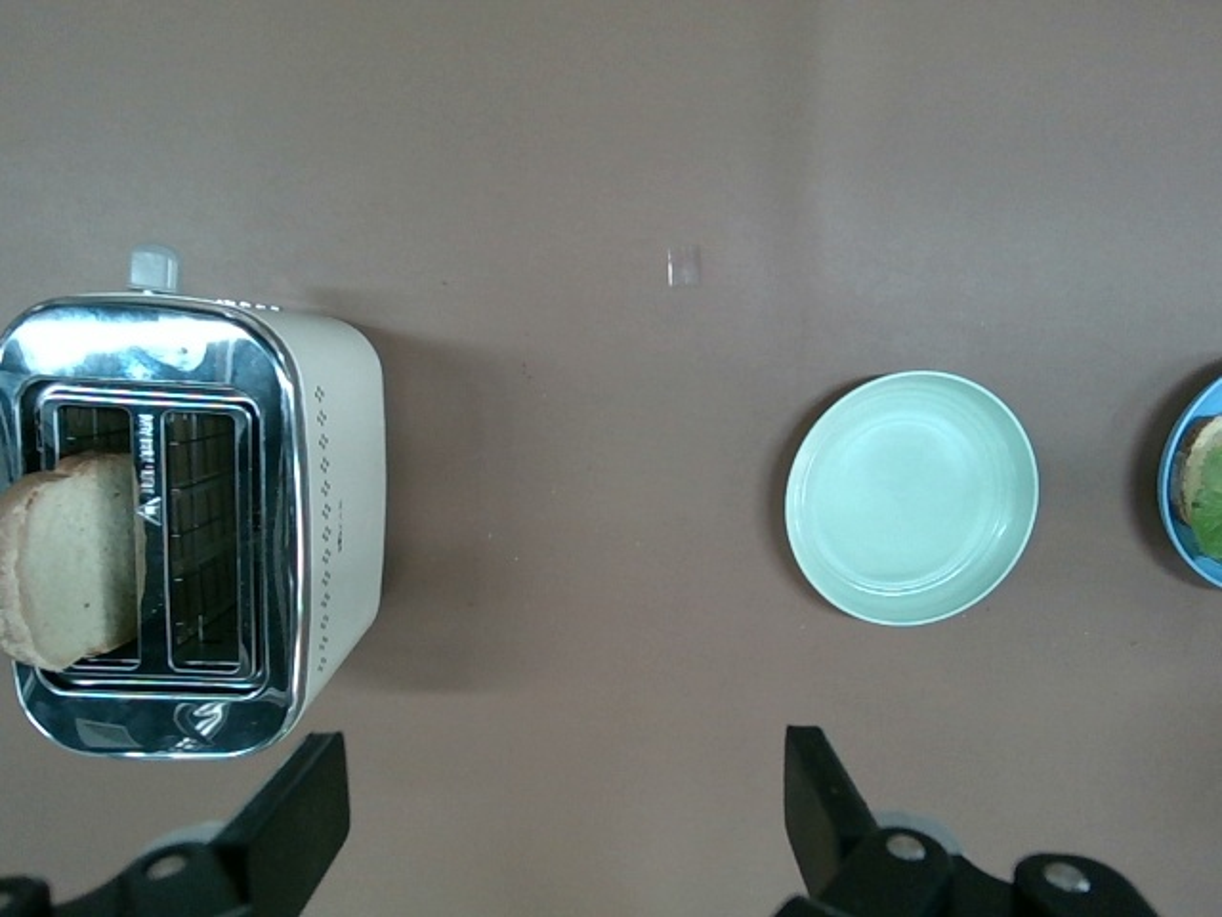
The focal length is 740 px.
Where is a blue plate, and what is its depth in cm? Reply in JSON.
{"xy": [1180, 533], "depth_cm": 58.4}
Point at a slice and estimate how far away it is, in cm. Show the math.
Pixel: (69, 533)
Edges: (71, 457), (71, 663)
Apparent size = 663 - 457 = 206 px
Actual size ≈ 10.2 cm
Depth = focal length × actual size / apparent size = 740 × 10.2 / 206 = 36.6 cm
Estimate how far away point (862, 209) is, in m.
0.55
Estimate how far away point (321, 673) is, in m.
0.43
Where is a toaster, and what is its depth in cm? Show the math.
Pixel: (243, 405)
Edges: (192, 298), (192, 755)
Apparent size = 755 - 298 = 457 px
Actual size ≈ 24.2 cm
Depth = focal length × actual size / apparent size = 740 × 24.2 / 457 = 39.2 cm
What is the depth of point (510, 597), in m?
0.58
